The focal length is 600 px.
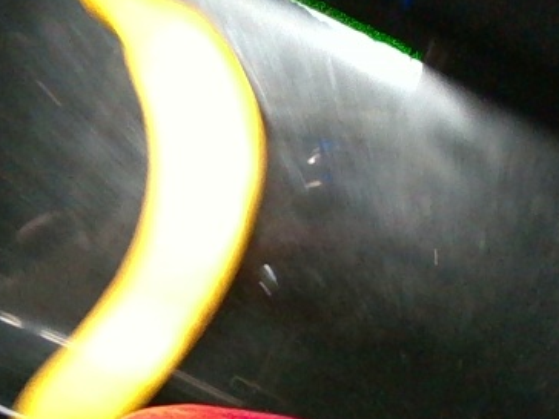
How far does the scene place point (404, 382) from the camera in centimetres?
24.4

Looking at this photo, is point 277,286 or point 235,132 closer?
point 235,132

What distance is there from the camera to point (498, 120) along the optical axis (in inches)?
8.92

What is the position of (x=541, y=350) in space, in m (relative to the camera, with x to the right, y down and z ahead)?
(0.107, 0.058, 0.237)

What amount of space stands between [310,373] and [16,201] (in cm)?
14.3

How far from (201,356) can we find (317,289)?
58mm

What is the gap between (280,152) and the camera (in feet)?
0.775

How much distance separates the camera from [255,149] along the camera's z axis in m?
0.209

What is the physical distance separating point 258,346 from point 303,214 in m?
0.059

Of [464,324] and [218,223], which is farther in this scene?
[464,324]

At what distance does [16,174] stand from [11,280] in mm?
46

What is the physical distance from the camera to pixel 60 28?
238 mm

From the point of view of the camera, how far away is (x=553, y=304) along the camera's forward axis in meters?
0.234

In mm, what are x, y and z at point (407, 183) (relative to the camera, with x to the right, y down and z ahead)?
(50, -10, 233)

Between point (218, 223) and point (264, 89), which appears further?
point (264, 89)

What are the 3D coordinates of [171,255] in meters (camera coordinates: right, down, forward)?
(-0.038, 0.017, 0.211)

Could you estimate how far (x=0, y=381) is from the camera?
0.261 m

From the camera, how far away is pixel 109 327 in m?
0.217

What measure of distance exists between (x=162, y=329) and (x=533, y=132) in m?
0.157

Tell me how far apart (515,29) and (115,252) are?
171 millimetres

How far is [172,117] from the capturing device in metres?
0.209
